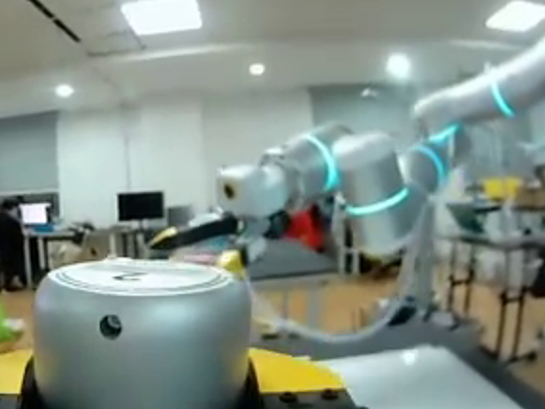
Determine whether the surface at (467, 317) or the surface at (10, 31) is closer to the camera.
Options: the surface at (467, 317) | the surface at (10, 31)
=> the surface at (467, 317)
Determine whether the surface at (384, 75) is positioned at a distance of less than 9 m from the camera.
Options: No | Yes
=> Yes
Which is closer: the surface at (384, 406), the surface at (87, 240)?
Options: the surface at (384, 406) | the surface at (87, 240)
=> the surface at (384, 406)
